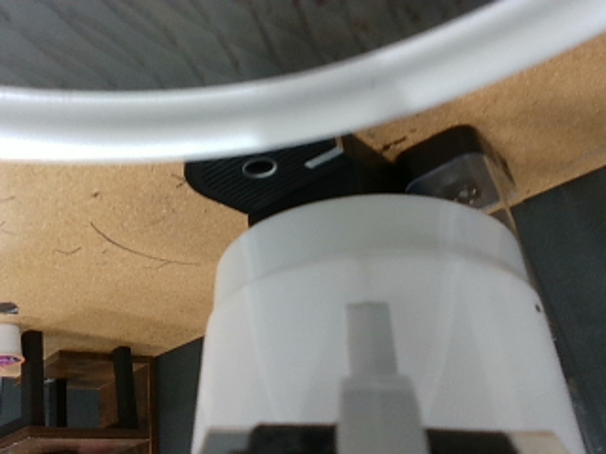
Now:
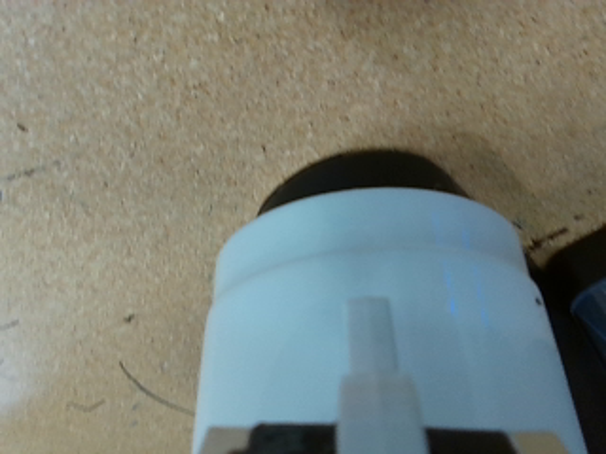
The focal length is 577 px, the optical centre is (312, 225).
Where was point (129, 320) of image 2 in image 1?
[96, 195]
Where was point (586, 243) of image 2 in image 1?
[419, 146]
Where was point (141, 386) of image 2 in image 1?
[107, 238]
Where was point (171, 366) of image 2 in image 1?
[129, 225]
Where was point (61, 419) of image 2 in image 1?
[49, 260]
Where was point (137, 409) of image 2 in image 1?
[106, 253]
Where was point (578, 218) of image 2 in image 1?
[412, 130]
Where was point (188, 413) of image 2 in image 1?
[144, 256]
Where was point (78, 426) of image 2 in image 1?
[62, 265]
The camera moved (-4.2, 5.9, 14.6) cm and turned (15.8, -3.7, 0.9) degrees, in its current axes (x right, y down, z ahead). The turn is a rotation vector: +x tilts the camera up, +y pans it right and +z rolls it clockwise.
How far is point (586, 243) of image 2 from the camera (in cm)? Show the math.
Same point in image 1: (419, 146)
Lens distortion: small
Corrected for the turn = (419, 146) rotated by (-15.8, 3.7, -0.9) degrees = (458, 304)
Shift in x = 458 - 586 = -128 px
Pixels from centre = 458 - 312 = 146 px
Depth = (focal length * move right - pixels from centre * move ahead) / shift = (577 * (-4.2) - 146 * 14.6) / (-128) = (-2423.4 - 2131.6) / (-128) = -4555 / (-128) = 35.6 cm
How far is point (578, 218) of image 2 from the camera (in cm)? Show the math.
Same point in image 1: (412, 130)
Lens distortion: small
Corrected for the turn = (412, 130) rotated by (-15.8, 3.7, -0.9) degrees = (450, 288)
Shift in x = 450 - 578 = -128 px
Pixels from centre = 450 - 312 = 138 px
Depth = (focal length * move right - pixels from centre * move ahead) / shift = (577 * (-4.2) - 138 * 14.6) / (-128) = (-2423.4 - 2014.8) / (-128) = -4438.2 / (-128) = 34.7 cm
